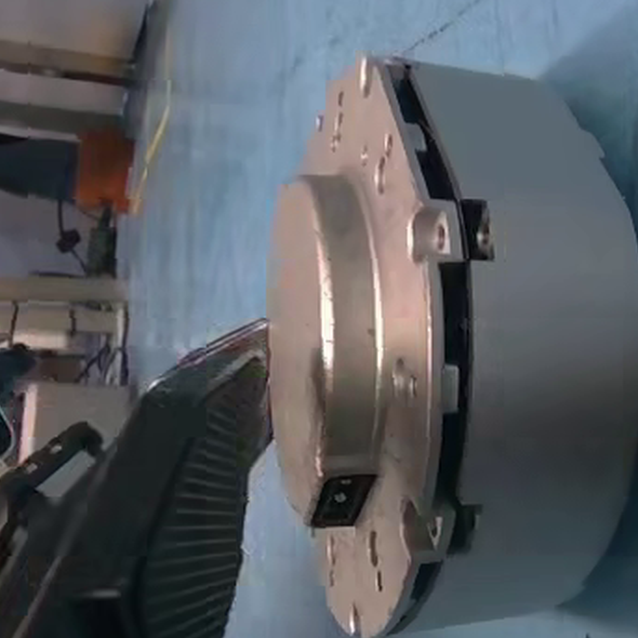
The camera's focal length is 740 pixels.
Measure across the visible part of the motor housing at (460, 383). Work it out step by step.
Actual size: about 8.2 cm
Edge pixels: (417, 64), (493, 618)
Size in the image = sqrt((493 - 417)^2 + (618 - 64)^2) = 559 px
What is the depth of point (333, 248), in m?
0.100
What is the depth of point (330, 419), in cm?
9.6
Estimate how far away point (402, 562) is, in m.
0.093
